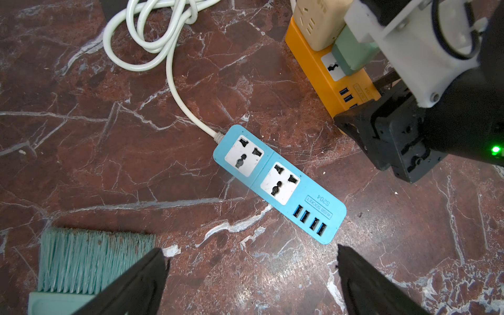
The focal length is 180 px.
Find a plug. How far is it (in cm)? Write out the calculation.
Pixel: (352, 52)
Edges: (338, 36), (365, 64)
Apparent size = √((365 - 338)² + (64 - 36)²) = 39 px
Actual size ≈ 4.4 cm
Depth = focal length × actual size / apparent size = 180 × 4.4 / 39 = 20.3 cm
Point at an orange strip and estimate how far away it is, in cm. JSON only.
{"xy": [322, 73], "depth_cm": 21.8}
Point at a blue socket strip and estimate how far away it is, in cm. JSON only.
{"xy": [278, 183], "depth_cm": 19.6}
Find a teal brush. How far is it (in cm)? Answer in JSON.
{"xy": [90, 259], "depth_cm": 19.6}
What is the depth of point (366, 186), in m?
0.231
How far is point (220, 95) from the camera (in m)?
0.239
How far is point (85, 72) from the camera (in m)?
0.235
